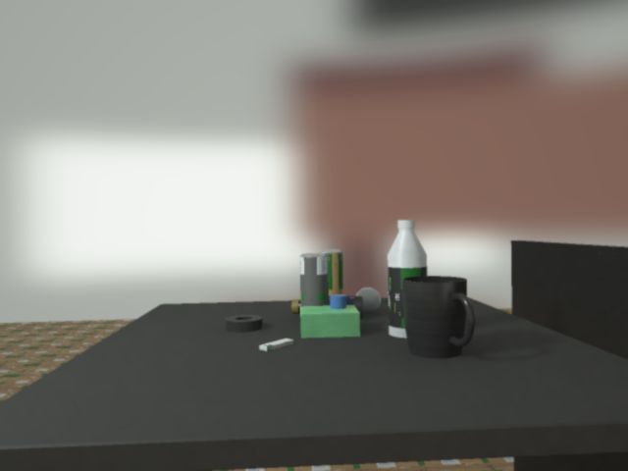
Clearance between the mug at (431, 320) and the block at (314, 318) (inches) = 4 inches
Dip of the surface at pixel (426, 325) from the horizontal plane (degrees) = 85 degrees
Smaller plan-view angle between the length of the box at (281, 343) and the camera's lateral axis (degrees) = 49 degrees
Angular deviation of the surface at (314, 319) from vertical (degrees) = 2 degrees
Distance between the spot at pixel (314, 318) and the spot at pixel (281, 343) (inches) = 3 inches
